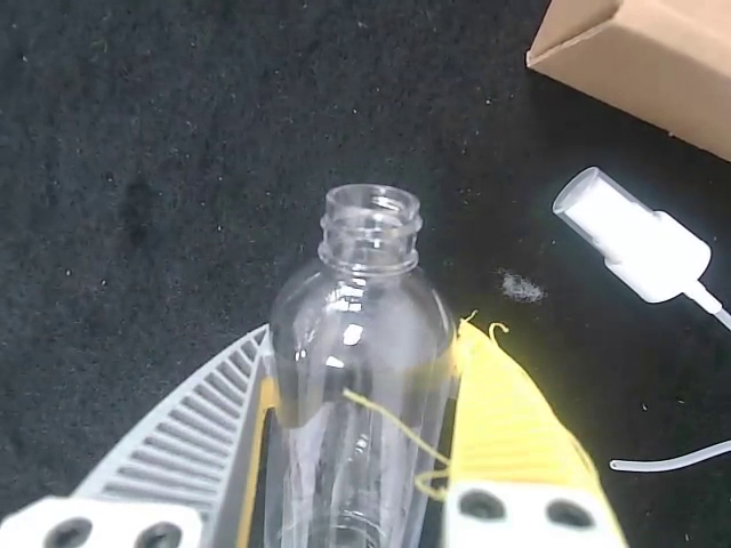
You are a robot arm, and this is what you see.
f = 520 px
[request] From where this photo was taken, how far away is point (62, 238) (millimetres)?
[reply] 162 millimetres
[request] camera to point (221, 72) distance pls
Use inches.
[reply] 6 inches
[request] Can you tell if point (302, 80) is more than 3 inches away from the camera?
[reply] Yes
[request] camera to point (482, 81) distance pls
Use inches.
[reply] 6 inches
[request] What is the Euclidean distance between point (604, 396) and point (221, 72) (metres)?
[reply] 0.16 metres
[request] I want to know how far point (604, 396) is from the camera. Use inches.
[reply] 7 inches
